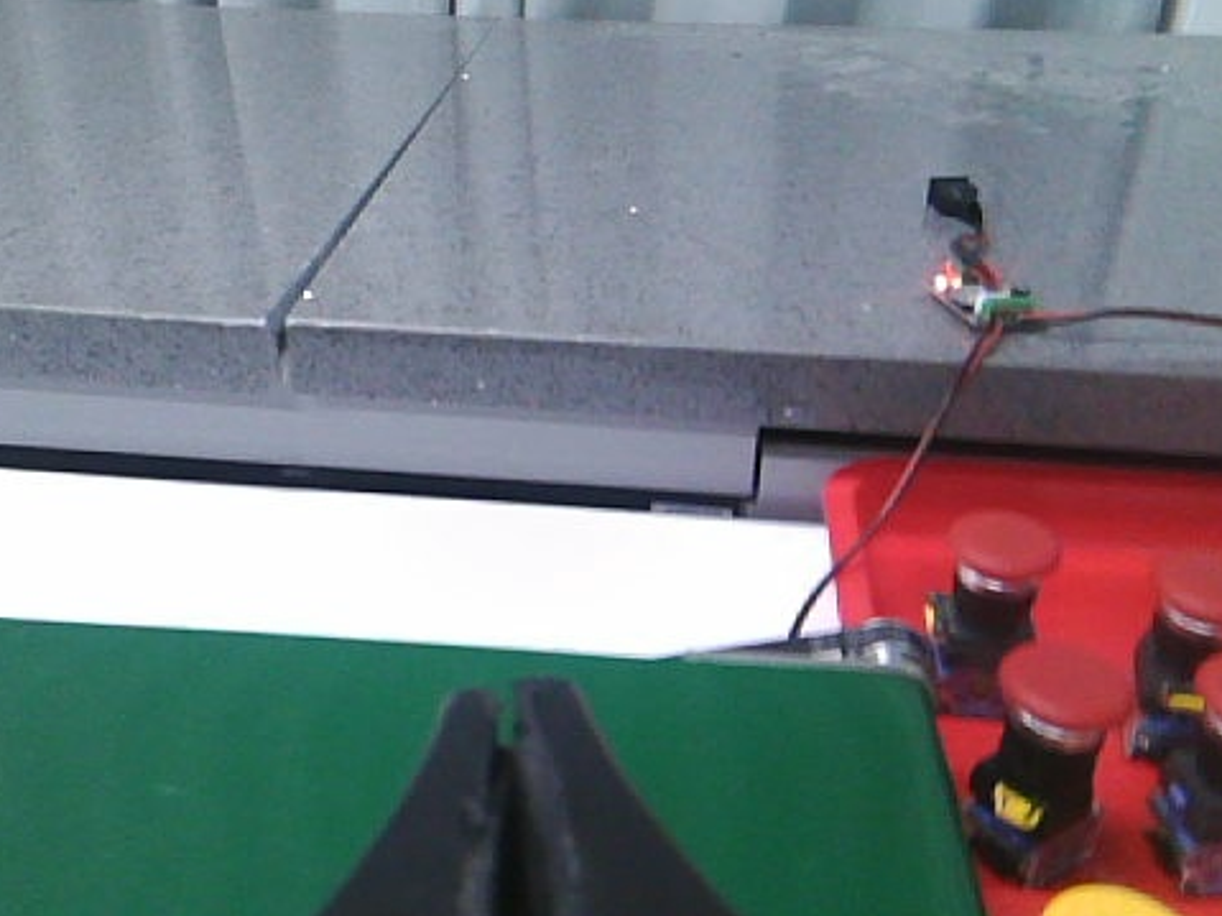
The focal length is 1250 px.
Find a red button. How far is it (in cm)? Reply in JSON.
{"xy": [1014, 547], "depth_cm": 44.4}
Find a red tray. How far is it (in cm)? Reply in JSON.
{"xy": [1116, 519], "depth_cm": 56.0}
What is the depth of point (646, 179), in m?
0.740
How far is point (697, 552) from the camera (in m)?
0.577
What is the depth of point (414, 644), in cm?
41.4
